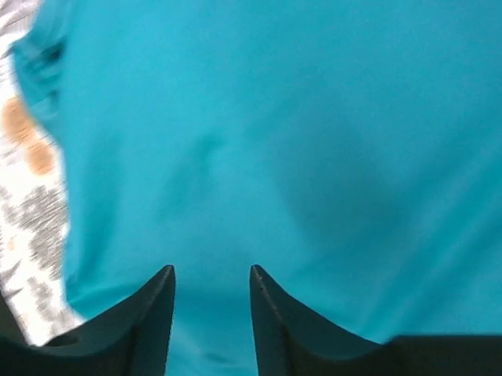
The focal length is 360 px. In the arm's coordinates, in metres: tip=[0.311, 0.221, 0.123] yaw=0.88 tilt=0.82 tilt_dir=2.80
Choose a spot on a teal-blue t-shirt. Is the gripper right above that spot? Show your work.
Teal-blue t-shirt: at (288, 139)
Where the gripper would land: (268, 236)
Gap right in the picture: about 0.014 m
Gap up in the picture: about 0.065 m
Picture right, in the arm's axes = (cos(yaw), sin(yaw)) = (cos(0.88), sin(0.88)) = (0.637, 0.771)
Picture up, in the arm's axes = (-sin(yaw), cos(yaw)) = (-0.771, 0.637)
Move = gap right * picture right + gap up * picture up = 0.014 * (0.637, 0.771) + 0.065 * (-0.771, 0.637) = (-0.041, 0.052) m
New position = tip + move = (0.311, 0.221) + (-0.041, 0.052) = (0.270, 0.273) m
Distance to move = sqrt((-0.041)^2 + 0.052^2) = 0.066 m
Lined up (within 0.02 m)? 0.066 >= 0.02, so no
